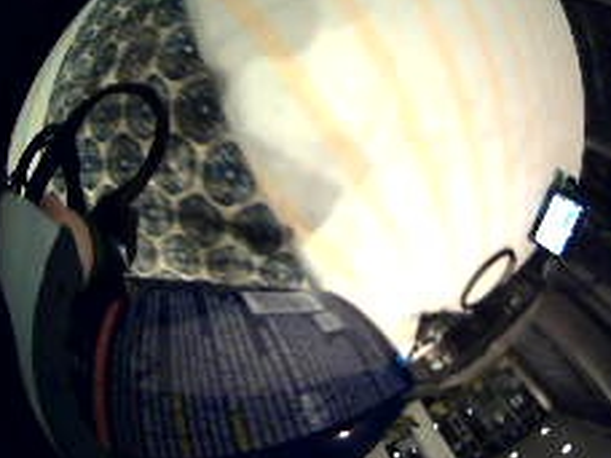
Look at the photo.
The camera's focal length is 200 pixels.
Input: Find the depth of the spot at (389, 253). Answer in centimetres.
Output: About 21.0 centimetres from the camera.
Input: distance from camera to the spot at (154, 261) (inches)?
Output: It's roughly 5.7 inches from the lens.
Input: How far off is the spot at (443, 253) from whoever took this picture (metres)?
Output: I'd estimate 0.234 metres.
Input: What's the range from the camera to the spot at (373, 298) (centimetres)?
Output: 24.5 centimetres from the camera.
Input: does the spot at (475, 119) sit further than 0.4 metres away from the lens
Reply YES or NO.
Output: NO
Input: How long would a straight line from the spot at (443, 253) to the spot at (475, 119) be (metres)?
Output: 0.172 metres
